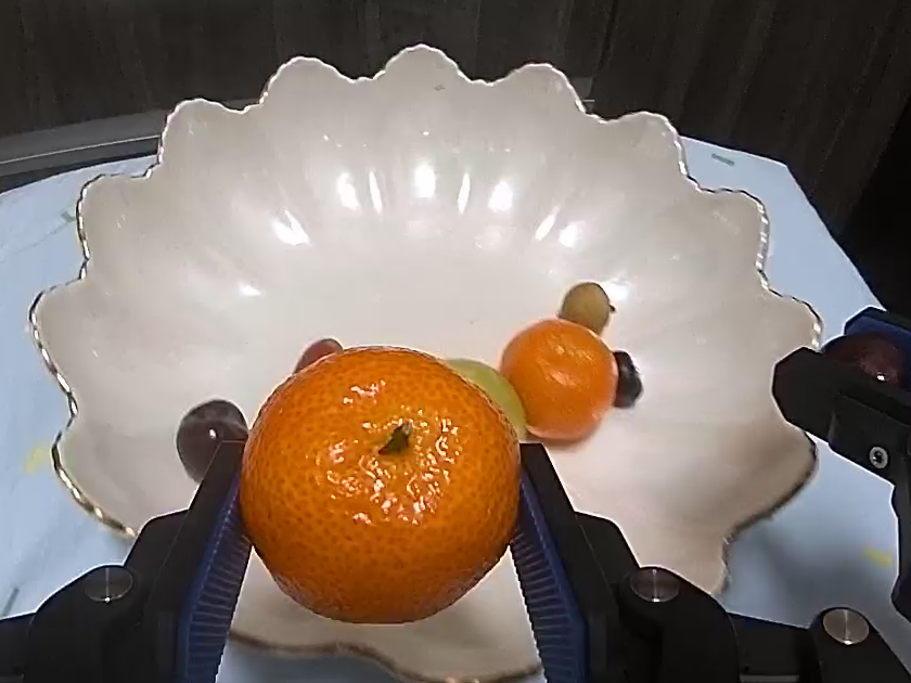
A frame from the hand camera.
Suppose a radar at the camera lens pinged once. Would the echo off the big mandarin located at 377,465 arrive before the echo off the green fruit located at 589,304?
Yes.

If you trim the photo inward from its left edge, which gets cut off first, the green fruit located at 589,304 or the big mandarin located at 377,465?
The big mandarin.

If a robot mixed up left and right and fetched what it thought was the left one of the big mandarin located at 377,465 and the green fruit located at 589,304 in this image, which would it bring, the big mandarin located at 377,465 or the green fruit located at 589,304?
The green fruit.

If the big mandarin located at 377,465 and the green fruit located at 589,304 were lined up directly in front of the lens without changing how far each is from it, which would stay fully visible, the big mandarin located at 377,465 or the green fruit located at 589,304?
The big mandarin.

